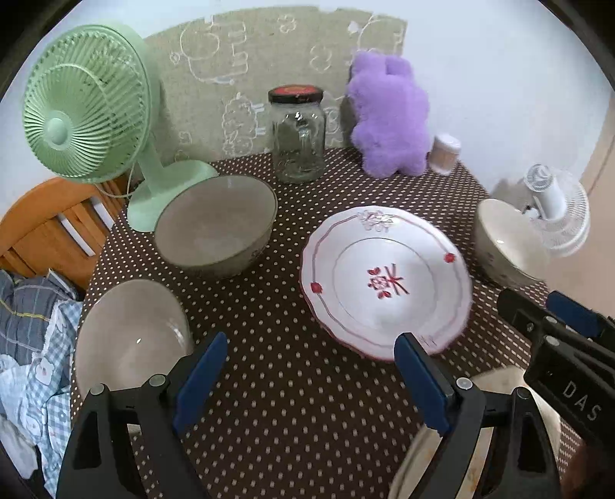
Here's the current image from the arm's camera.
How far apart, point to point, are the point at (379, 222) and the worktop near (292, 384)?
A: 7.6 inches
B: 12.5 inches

A: 7.6 inches

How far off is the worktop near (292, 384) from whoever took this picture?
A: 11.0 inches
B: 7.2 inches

B: 7.2 inches

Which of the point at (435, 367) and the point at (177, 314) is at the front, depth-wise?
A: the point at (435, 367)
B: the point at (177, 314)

A: the point at (435, 367)

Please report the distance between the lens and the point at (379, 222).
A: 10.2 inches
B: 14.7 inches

A: 10.2 inches

